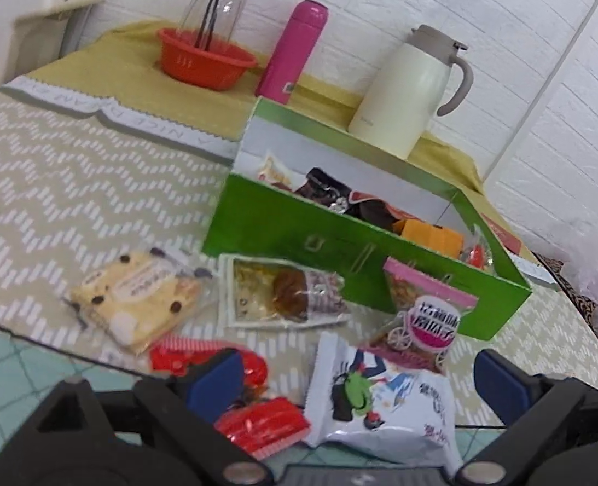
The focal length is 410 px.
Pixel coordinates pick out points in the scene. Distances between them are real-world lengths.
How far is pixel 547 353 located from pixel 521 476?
423mm

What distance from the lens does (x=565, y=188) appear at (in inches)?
36.73

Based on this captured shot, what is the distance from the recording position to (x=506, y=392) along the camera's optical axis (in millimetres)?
107

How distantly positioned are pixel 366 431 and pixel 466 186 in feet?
2.531

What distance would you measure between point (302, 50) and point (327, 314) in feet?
1.778

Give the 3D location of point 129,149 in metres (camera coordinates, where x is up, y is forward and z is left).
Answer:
(0.091, 0.371, 0.169)

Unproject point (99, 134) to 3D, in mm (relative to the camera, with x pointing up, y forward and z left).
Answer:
(108, 366, 205)

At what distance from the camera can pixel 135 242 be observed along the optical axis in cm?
27.3

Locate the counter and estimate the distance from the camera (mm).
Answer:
(25, 198), 252 mm

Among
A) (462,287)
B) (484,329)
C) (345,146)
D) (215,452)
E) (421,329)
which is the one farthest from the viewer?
(345,146)

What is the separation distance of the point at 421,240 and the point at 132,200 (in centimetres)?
24.4

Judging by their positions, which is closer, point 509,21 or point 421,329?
point 421,329

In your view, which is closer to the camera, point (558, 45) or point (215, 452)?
point (215, 452)

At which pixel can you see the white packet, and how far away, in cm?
(387,406), 21.4 cm

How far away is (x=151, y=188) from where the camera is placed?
332 mm

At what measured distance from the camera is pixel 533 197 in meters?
0.947

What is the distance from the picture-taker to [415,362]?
0.268 metres

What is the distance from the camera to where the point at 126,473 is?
0.056 meters

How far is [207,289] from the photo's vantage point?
248 mm
